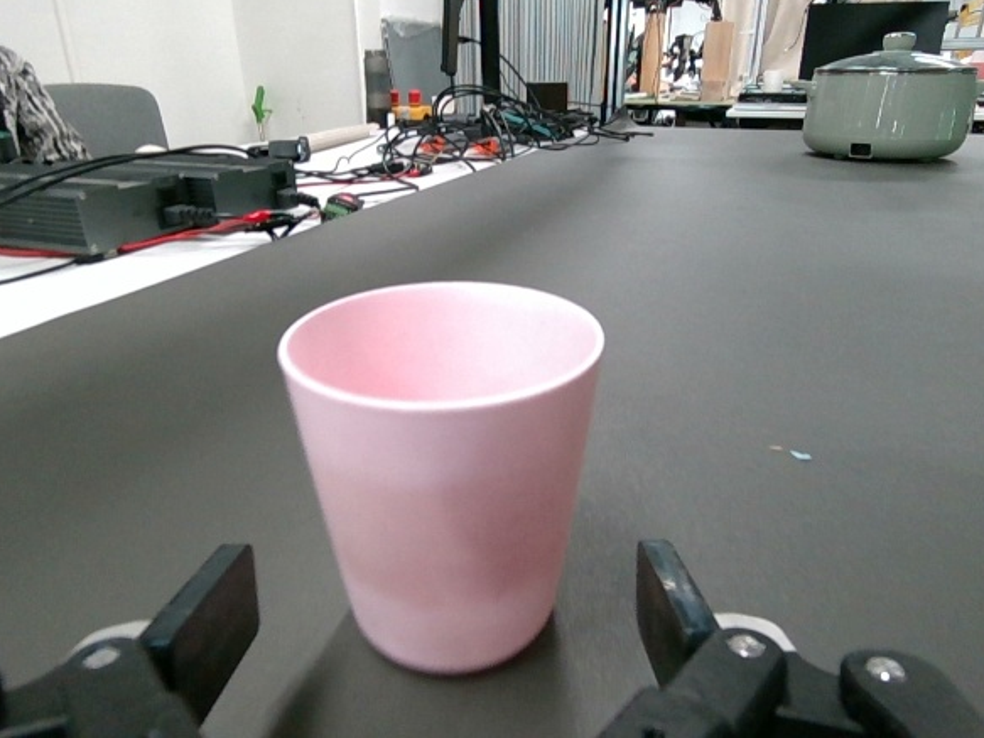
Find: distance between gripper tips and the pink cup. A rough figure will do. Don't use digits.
Fifty-one millimetres.
